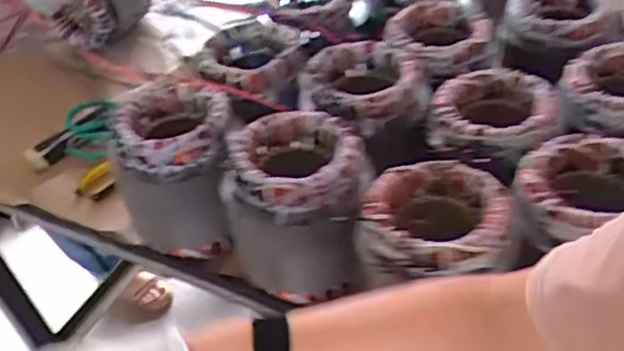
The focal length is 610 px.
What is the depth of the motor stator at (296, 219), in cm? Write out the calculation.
Edges: (298, 111), (298, 303)
Physical size ~ 21.1 cm
Size in pixels = 303 - 111 = 192 px
Depth = focal length * physical size / size in pixels = 610 * 21.1 / 192 = 67.0 cm
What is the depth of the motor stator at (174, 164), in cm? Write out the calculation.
Edges: (169, 83), (169, 253)
Physical size ~ 20.2 cm
Size in pixels = 253 - 83 = 170 px
Depth = focal length * physical size / size in pixels = 610 * 20.2 / 170 = 72.5 cm
